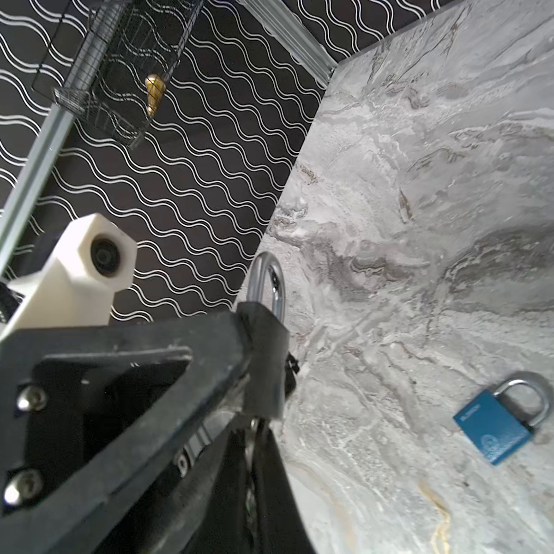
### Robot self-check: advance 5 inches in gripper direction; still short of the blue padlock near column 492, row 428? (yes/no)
no

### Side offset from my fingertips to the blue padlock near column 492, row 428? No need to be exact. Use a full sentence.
The lateral move that lines the hand up with the blue padlock near column 492, row 428 is 7 inches right.

